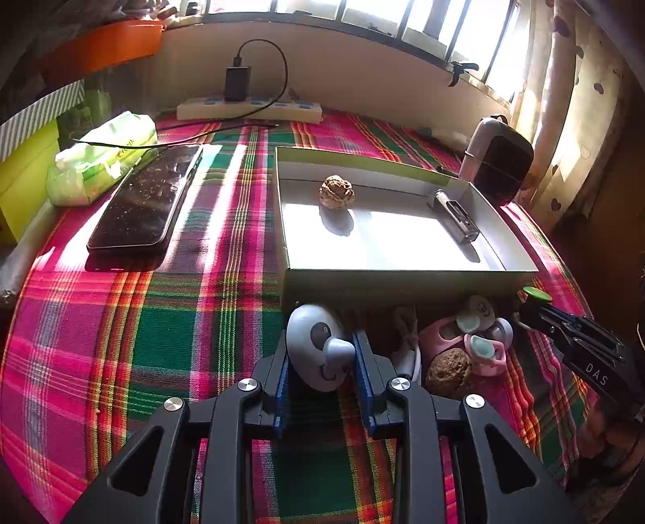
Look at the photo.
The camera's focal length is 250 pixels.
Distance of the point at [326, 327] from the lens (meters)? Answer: Estimated at 0.107 m.
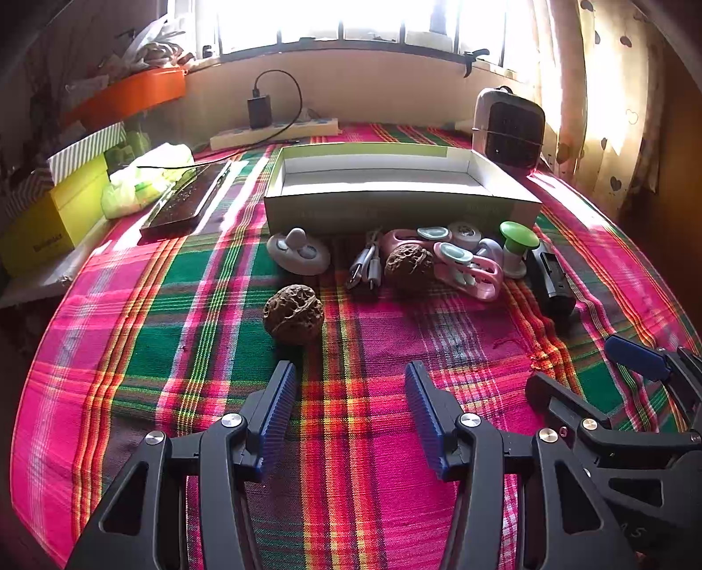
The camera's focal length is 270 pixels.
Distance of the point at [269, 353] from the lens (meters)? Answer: Estimated at 0.134 m.
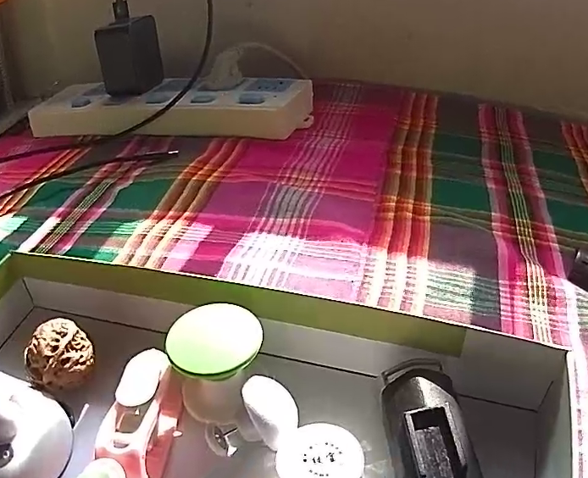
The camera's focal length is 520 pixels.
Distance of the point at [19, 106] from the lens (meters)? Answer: Estimated at 0.550 m.
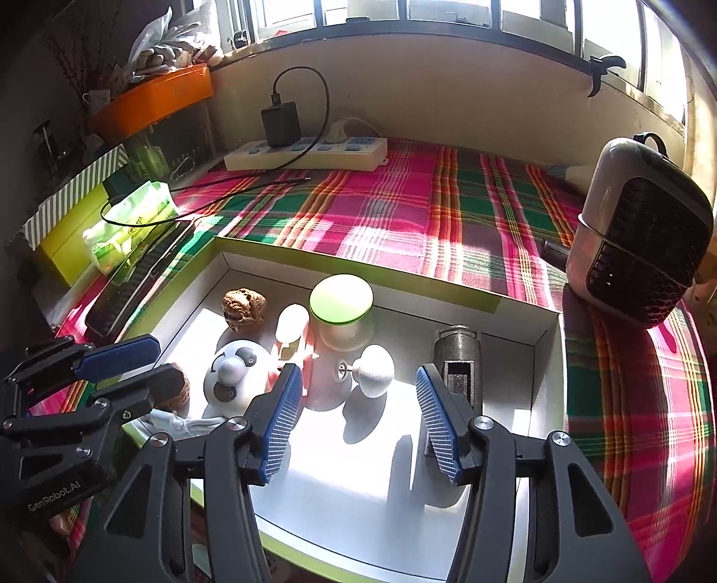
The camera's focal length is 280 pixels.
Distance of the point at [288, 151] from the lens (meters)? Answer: Estimated at 0.341 m.
